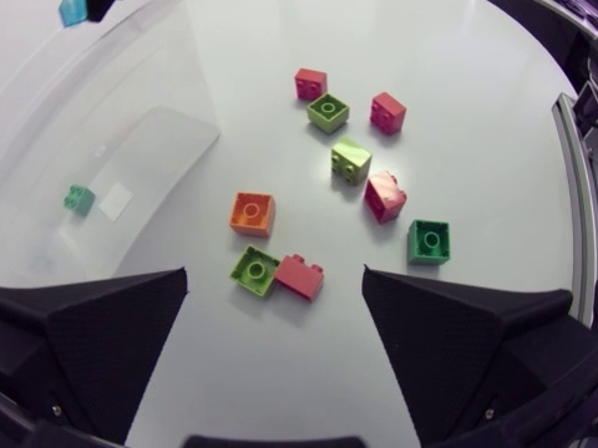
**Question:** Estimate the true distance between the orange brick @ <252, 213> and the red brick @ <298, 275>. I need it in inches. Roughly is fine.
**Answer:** ~3in.

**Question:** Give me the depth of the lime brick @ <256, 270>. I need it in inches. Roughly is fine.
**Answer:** ~9in.

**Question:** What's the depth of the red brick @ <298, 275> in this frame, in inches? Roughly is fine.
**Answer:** ~8in.

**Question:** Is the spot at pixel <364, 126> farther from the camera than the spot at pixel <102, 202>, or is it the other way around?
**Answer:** The spot at pixel <364, 126>.

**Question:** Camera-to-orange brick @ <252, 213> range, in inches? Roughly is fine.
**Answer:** ~9in.

